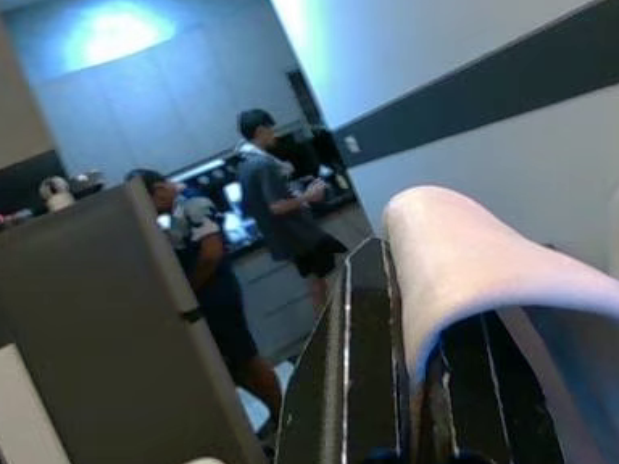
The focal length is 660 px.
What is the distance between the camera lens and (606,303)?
0.231ft

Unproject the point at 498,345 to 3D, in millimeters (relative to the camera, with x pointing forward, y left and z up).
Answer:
(75, -22, -13)

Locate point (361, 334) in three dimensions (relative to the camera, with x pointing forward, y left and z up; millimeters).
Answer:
(80, -6, -12)

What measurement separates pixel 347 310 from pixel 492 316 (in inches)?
0.70

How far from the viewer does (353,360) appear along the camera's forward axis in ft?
0.249

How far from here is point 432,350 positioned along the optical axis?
7.4 cm

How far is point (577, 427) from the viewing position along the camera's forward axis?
8.6 cm

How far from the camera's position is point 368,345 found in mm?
78

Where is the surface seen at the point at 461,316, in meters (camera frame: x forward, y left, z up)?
(0.071, -0.016, -0.009)

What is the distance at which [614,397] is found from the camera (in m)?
0.084

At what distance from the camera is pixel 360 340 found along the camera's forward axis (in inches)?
3.11

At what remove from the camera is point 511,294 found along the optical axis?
7.2 centimetres

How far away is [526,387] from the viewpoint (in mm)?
71
